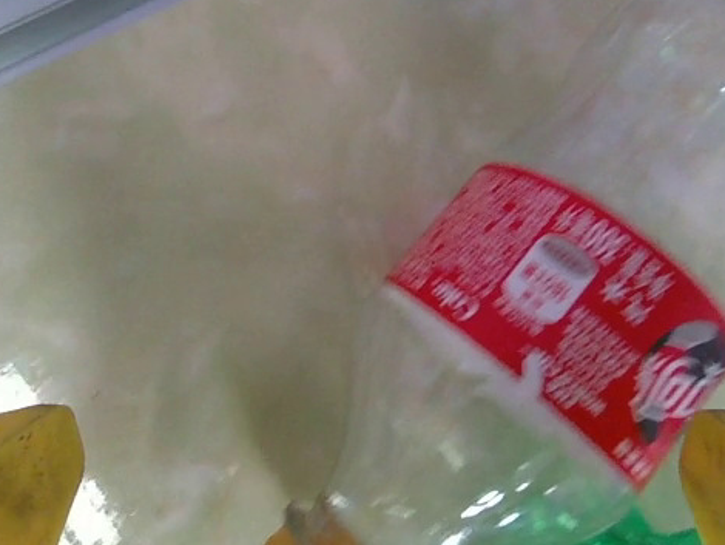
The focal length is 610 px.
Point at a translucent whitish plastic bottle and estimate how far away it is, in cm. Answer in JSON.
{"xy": [549, 335], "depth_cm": 9.4}
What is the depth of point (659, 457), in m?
0.099
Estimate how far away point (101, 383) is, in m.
0.133
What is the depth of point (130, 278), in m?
0.135
